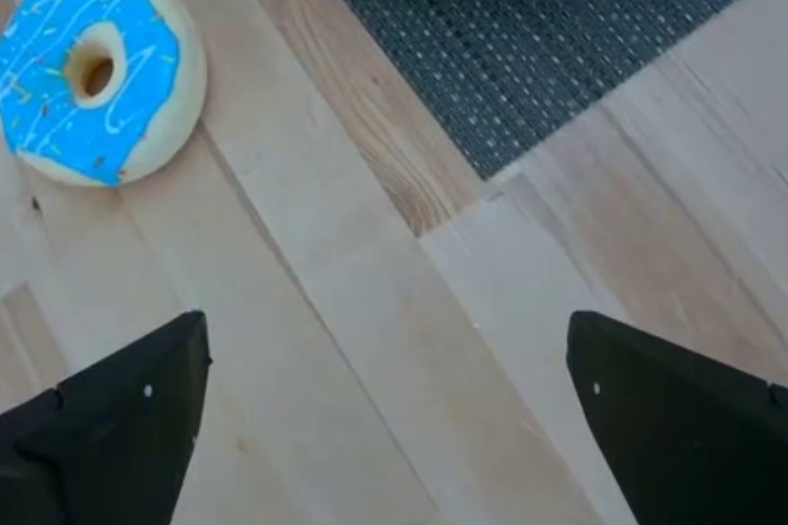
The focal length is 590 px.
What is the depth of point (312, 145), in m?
0.22
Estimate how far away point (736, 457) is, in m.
0.07
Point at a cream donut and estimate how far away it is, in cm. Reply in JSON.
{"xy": [100, 57], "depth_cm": 22.2}
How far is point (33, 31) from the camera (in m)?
0.21
